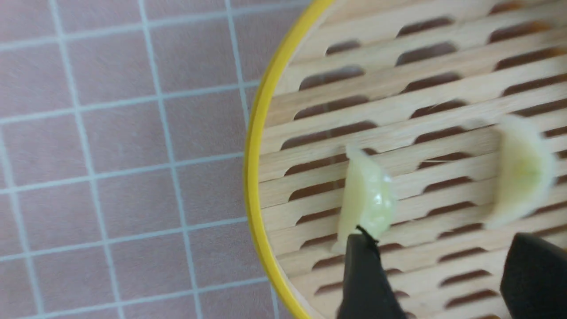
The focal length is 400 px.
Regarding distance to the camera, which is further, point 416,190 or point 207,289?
point 207,289

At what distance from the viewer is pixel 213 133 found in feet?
0.734

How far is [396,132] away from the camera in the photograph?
0.680ft

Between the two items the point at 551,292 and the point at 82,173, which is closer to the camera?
the point at 551,292

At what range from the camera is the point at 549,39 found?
200 millimetres

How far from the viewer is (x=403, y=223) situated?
21.1cm

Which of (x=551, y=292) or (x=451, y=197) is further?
(x=451, y=197)

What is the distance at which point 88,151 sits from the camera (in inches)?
8.72

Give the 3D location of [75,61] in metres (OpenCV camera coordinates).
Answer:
(-0.113, -0.055, 0.215)

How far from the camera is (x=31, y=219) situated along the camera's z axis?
0.224m

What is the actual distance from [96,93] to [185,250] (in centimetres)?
10.0

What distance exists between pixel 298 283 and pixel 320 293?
0.013 m

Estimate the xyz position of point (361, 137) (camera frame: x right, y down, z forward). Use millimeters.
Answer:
(39, -14, 206)

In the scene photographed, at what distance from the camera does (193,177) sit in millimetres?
226

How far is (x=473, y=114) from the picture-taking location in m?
0.208

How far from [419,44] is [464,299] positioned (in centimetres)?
13.8

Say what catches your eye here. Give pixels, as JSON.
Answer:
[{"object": "steamer", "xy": [254, 177]}]

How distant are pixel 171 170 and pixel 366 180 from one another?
10.8 cm
